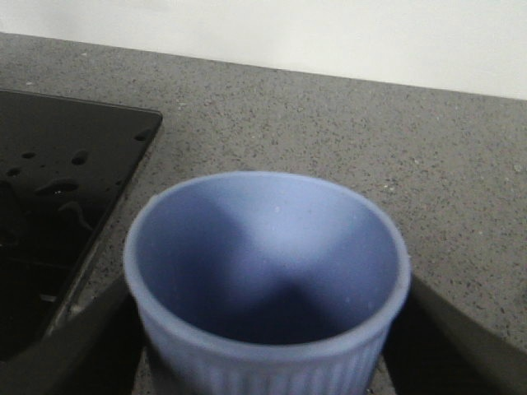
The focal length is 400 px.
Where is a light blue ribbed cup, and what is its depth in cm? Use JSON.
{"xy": [268, 279], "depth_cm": 14.8}
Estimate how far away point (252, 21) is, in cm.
36.9
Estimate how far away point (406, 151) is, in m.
0.326
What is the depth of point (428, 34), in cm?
36.0
